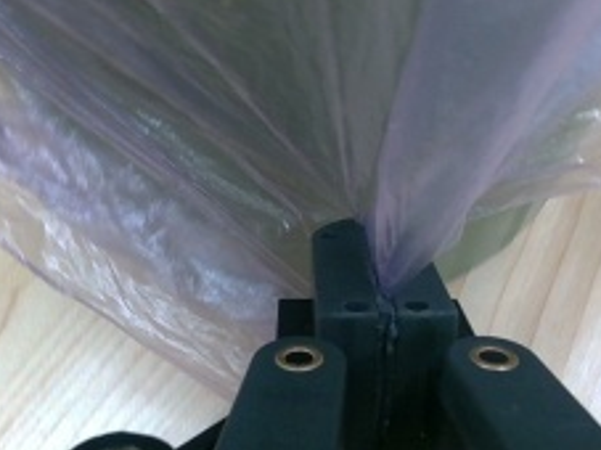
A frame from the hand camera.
Prompt: the depth at the point at <552, 258>?
Response: 164 mm.

Prompt: what's the gap in depth from the point at <459, 197> to the point at <334, 91>
Response: 22 mm.

Prompt: Tell me if the point at <308, 318> is beyond 150 mm from the camera.
Response: No.

Prompt: Where along the depth axis is the point at <173, 427>, counting from the camera?
Response: 147 mm.

